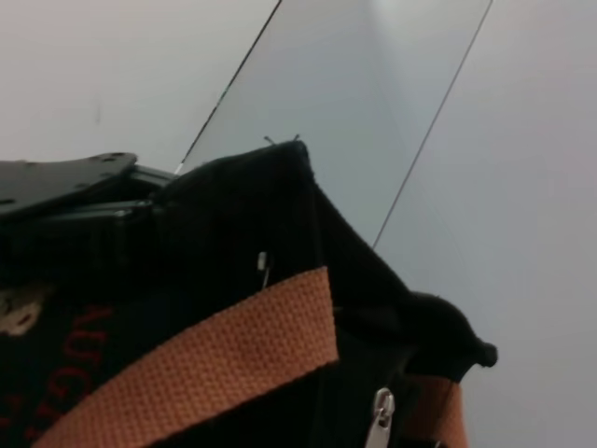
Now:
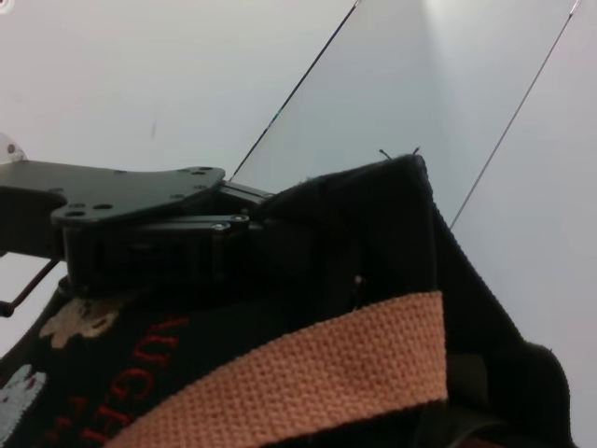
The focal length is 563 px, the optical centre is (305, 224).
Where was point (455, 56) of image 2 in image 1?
[392, 28]
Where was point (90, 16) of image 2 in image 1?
[17, 14]
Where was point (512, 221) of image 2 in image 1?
[454, 188]
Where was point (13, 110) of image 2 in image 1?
out of view
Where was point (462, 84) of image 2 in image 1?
[399, 56]
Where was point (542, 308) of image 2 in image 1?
[486, 269]
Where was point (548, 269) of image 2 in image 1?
[489, 231]
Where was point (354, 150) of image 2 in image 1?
[301, 130]
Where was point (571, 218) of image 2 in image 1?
[508, 180]
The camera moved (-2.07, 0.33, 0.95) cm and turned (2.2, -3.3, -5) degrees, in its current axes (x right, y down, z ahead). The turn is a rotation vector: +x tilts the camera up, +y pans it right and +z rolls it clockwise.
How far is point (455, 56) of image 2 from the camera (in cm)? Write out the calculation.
In image 1: (392, 28)
Lens distortion: small
With the camera's turn undone = (392, 28) rotated by (-2.2, 3.3, 5) degrees = (440, 60)
Disparity in x = 440 - 455 = -15 px
Pixels from centre = 440 - 305 = 135 px
Depth = (focal length * move right - pixels from centre * move ahead) / disparity = (563 * (-2.07) - 135 * 0.95) / (-15) = (-1165.41 - 128.25) / (-15) = -1293.66 / (-15) = 86.2 cm
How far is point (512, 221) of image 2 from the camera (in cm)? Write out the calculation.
In image 1: (454, 188)
Lens distortion: small
With the camera's turn undone = (454, 188) rotated by (-2.2, 3.3, 5) degrees = (491, 224)
Disparity in x = 491 - 512 = -21 px
Pixels from centre = 491 - 305 = 186 px
Depth = (focal length * move right - pixels from centre * move ahead) / disparity = (563 * (-2.07) - 186 * 0.95) / (-21) = (-1165.41 - 176.7) / (-21) = -1342.11 / (-21) = 63.9 cm
